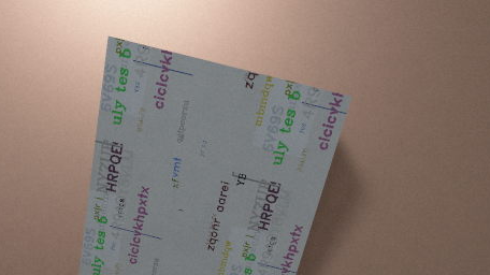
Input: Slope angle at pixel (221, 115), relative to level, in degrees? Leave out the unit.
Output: 30
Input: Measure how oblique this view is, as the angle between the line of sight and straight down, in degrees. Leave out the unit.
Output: 6
